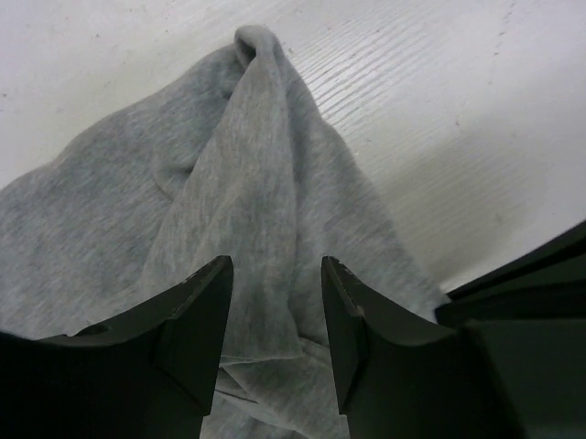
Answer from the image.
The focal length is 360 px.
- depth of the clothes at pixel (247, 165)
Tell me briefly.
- The z-distance from the camera to the clothes at pixel (247, 165) is 16.2 cm.
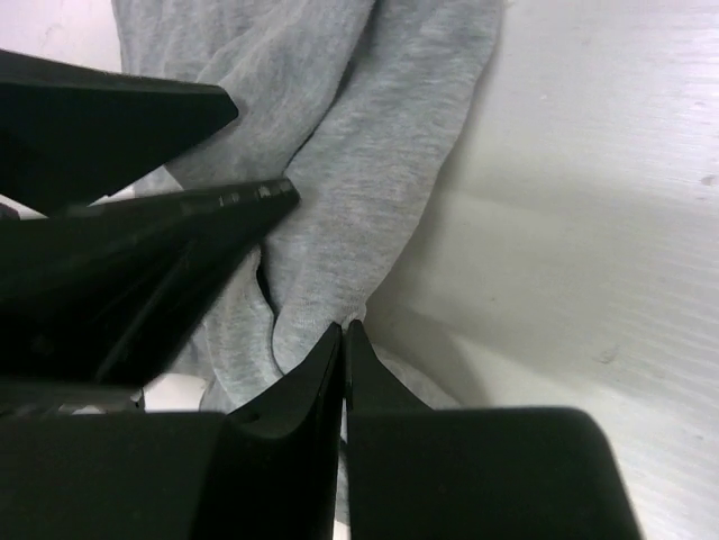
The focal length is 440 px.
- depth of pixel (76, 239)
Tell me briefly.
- The z-distance from the camera to pixel (76, 239) is 9.7 cm.
